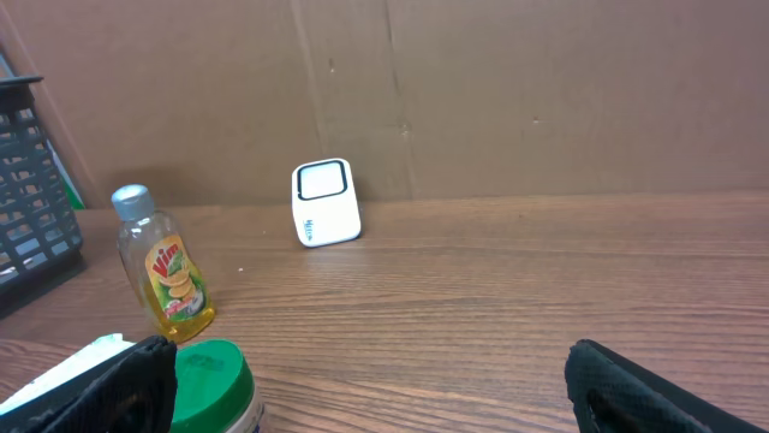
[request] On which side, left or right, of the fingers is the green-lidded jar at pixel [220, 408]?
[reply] left
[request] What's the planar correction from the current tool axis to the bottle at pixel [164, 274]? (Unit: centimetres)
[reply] 21.5 cm left; 14.0 cm down
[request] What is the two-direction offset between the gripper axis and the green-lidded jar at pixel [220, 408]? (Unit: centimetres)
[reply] 9.4 cm left; 12.5 cm down
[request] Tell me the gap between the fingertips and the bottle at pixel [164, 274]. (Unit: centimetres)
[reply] 35.6 cm
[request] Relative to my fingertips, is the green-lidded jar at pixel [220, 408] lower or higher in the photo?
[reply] lower
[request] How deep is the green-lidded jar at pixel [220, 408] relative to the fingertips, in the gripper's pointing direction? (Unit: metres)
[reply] 0.086 m
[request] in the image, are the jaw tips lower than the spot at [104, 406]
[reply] no
